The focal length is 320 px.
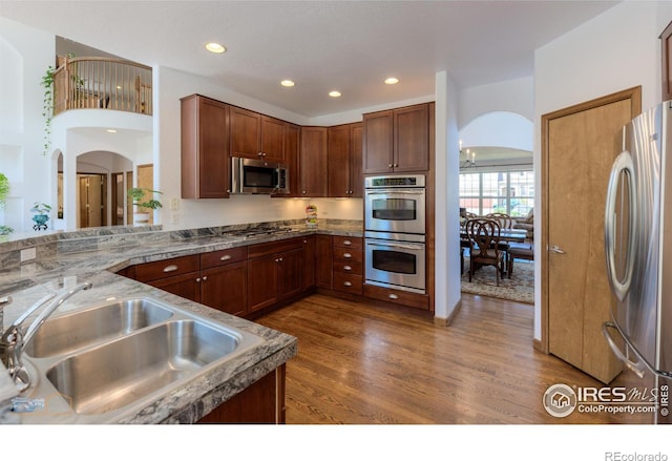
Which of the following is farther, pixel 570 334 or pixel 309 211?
pixel 309 211

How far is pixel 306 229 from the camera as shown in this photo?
443cm

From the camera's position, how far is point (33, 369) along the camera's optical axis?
2.71 ft

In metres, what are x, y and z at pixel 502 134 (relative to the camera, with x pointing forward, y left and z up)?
(6.97, -3.65, 2.09)

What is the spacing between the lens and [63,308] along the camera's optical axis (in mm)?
1274

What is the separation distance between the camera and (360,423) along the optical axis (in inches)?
71.6

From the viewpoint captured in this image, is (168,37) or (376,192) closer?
(168,37)

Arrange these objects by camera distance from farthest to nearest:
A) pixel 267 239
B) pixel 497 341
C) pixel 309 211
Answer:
1. pixel 309 211
2. pixel 267 239
3. pixel 497 341

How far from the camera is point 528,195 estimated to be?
29.8 feet

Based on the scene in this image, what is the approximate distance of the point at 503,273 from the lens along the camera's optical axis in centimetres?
521

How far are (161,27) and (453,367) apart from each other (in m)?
3.39

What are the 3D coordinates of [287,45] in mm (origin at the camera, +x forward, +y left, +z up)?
(2660, 408, 1545)

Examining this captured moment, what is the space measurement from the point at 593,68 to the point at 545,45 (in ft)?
1.82

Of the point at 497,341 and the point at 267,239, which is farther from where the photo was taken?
the point at 267,239

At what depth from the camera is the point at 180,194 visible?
10.9 ft

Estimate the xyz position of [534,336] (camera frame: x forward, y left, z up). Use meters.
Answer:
(2.76, -1.72, -0.92)

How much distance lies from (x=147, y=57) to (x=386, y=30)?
2.16 meters

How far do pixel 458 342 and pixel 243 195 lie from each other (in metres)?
2.98

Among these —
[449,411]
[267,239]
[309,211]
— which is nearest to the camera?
[449,411]

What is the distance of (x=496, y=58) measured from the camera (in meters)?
2.91

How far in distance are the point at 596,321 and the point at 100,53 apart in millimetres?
11527

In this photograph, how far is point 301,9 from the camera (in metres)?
2.16

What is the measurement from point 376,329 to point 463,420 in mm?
1399
